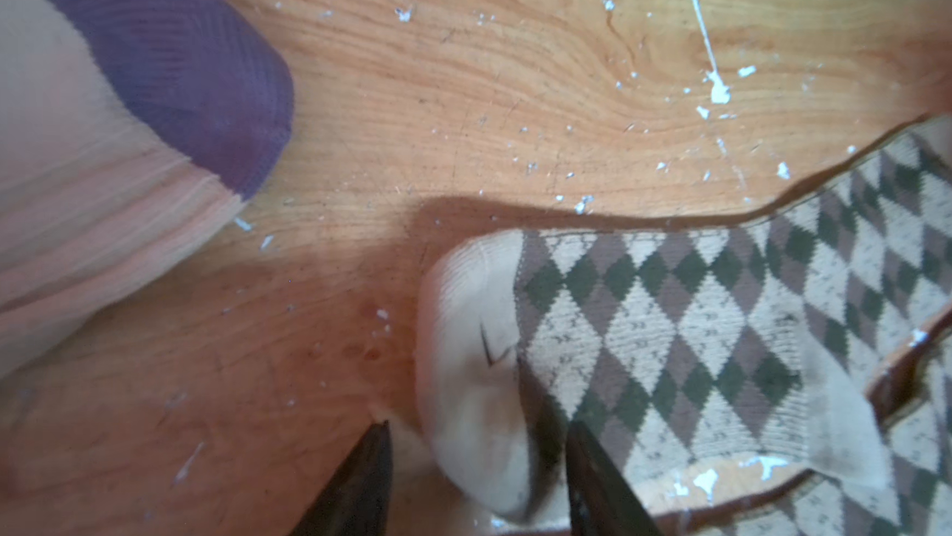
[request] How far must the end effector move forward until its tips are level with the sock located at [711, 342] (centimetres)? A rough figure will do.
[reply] 4
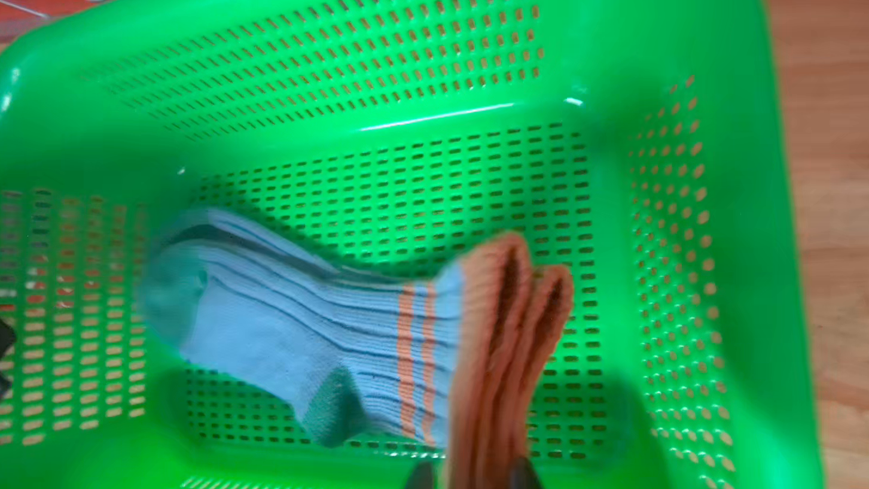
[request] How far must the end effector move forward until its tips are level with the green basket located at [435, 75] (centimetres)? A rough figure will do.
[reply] 17
